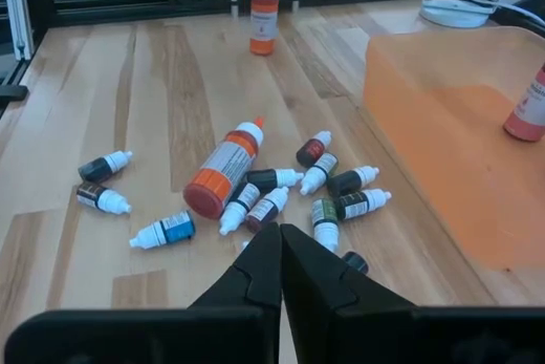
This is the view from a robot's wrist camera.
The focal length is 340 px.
From this photo, how wide is the orange-tipped bottle at pixel [206, 194]? Answer: 0.033 m
What's the distance between the orange-tipped bottle at pixel [206, 194] and the larger red-orange bottle at pixel [264, 6]? Answer: 0.298 m
Which is at a greater distance from the camera, the larger red-orange bottle at pixel [264, 6] or the white cap at pixel [113, 202]? Answer: the larger red-orange bottle
Please report the distance between the lens and the orange-tipped bottle at pixel [206, 194]. Answer: 0.260 m
